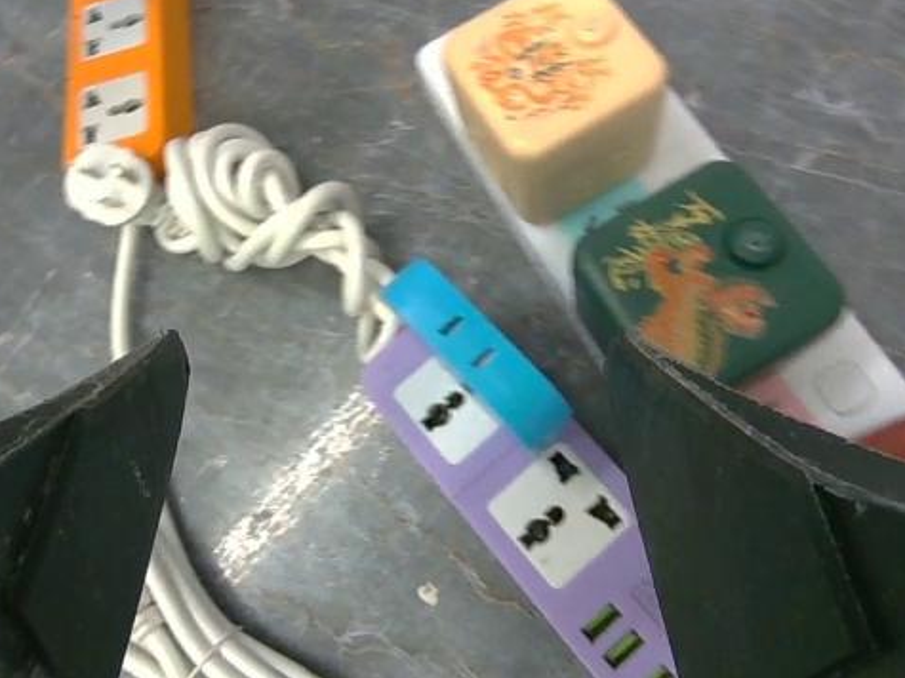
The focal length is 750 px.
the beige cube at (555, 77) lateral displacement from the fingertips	1.9in right
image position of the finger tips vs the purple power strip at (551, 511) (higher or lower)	Higher
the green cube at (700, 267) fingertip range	3.8in
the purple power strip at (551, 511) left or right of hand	Right
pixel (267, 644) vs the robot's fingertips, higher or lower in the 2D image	Lower
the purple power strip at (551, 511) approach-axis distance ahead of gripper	0.4in
